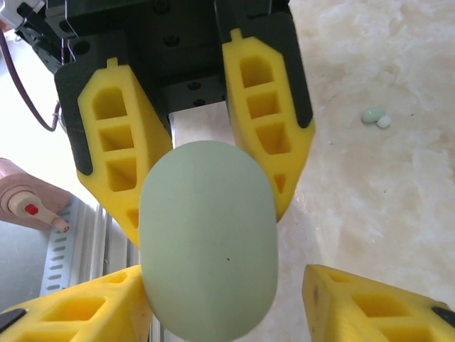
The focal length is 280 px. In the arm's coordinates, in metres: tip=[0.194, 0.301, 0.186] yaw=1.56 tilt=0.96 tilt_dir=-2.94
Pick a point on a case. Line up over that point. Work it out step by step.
Case: pixel (207, 239)
Spot straight below the gripper: (229, 279)
Gap right in the picture ≈ 0.000 m
Gap up in the picture ≈ 0.008 m
Picture right, in the arm's axes = (cos(yaw), sin(yaw)) = (cos(1.56), sin(1.56)) = (0.011, 1.000)
Picture up, in the arm's axes = (-sin(yaw), cos(yaw)) = (-1.000, 0.011)
Move = gap right × picture right + gap up × picture up = 0.000 × (0.011, 1.000) + 0.008 × (-1.000, 0.011) = (-0.008, 0.000) m
Target = tip + move = (0.194, 0.301) + (-0.008, 0.000) = (0.186, 0.301) m
Distance to move = √((-0.008)² + 0.000²) = 0.008 m
Lined up before moving (within 0.02 m)? 0.008 < 0.02, so yes
